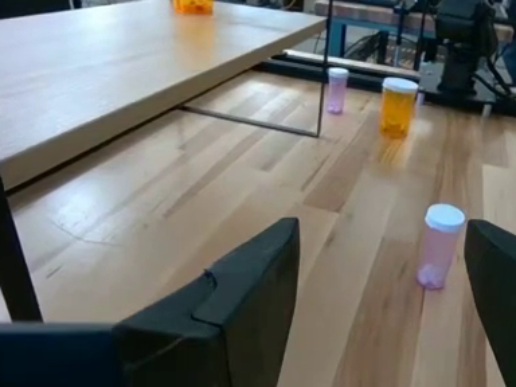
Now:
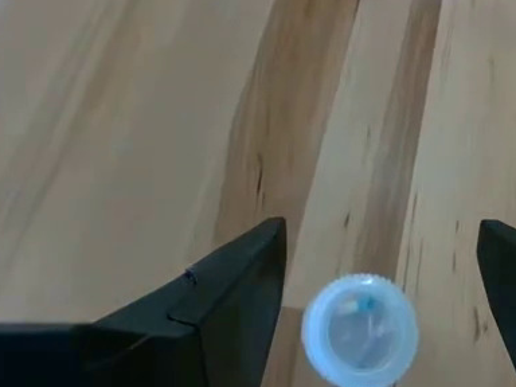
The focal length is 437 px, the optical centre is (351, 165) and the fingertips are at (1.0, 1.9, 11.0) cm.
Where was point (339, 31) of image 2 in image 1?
[410, 326]
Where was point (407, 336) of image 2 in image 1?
out of view
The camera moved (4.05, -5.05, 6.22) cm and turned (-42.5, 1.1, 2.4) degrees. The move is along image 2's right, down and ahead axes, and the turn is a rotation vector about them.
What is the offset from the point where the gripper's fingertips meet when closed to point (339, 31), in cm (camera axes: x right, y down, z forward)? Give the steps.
Match in image 1: (410, 326)
Lens distortion: small
Without the rotation = (410, 326) rotated by (42.5, -1.1, -2.4) degrees = (402, -16)
Shift in x = 402 - 339 = 63 px
Pixels from centre = 402 - 351 = 51 px
Depth = (focal length × move right - pixels from centre × move ahead) / shift = (437 × 4.05 - 51 × 6.22) / 63 = (1769.85 - 317.22) / 63 = 1452.63 / 63 = 23.1 cm
Right of the camera = (x - centre x) × depth / focal length = (339 - 351) × 23.1 / 437 = -0.6 cm
Down from the camera = (y - centre y) × depth / focal length = (31 - 165) × 23.1 / 437 = -7.1 cm
From the fingertips = (right, down, depth) - fingertips = (-0.6, -7.1, 23.1) - (1.0, 1.9, 11.0) = (-1.6, -9.0, 12.1) cm
Is that point where the fingertips would close? no
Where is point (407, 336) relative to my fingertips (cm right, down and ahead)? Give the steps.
Match in image 1: out of view, so can't triangulate
Depth ≈ 12.7 cm
Right of the camera = (x - centre x) × depth / focal length = (407 - 351) × 12.7 / 437 = 1.6 cm
Down from the camera = (y - centre y) × depth / focal length = (336 - 165) × 12.7 / 437 = 5.0 cm
From the fingertips = (right, down, depth) - fingertips = (1.6, 5.0, 12.7) - (1.0, 1.9, 11.0) = (0.6, 3.1, 1.7) cm
Is that point where the fingertips would close? no
